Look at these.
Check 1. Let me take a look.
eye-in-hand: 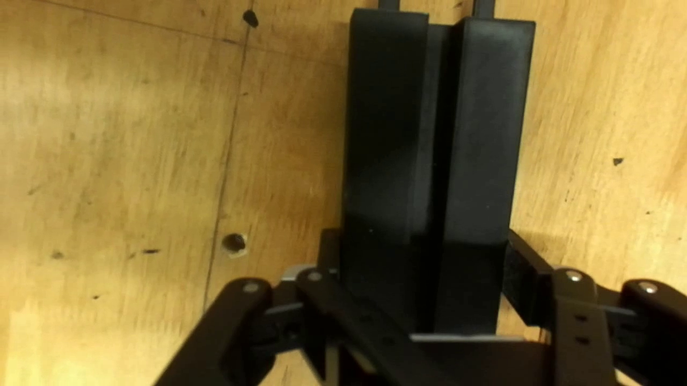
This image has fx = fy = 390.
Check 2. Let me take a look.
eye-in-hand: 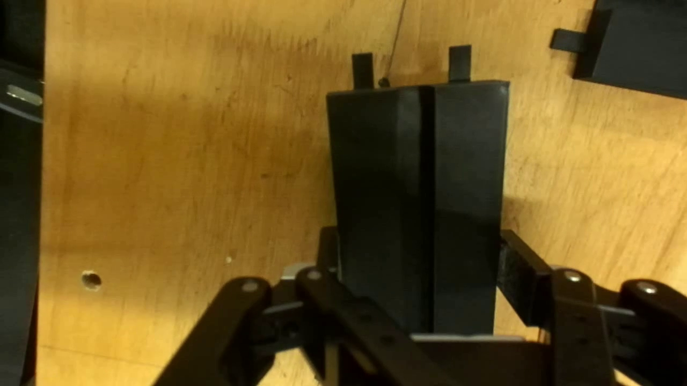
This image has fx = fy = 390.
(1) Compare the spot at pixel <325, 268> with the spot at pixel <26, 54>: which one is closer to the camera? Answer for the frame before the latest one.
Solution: the spot at pixel <325, 268>
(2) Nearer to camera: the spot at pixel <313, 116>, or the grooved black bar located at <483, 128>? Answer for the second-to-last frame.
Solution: the grooved black bar located at <483, 128>
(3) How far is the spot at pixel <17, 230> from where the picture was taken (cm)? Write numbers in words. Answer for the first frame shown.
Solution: sixteen centimetres
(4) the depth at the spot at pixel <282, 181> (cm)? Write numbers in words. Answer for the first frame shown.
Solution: sixteen centimetres
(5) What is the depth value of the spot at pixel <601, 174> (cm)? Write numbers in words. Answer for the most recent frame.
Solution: seventeen centimetres
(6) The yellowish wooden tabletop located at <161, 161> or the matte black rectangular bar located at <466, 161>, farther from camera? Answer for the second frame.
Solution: the yellowish wooden tabletop
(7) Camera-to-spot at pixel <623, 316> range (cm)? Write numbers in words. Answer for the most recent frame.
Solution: eleven centimetres
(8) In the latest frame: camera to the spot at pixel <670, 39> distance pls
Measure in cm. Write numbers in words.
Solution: fifteen centimetres
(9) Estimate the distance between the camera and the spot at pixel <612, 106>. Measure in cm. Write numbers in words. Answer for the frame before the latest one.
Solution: seventeen centimetres
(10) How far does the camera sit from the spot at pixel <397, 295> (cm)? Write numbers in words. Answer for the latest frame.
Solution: seventeen centimetres
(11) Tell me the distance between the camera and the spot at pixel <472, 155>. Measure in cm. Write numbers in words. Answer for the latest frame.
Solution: fourteen centimetres
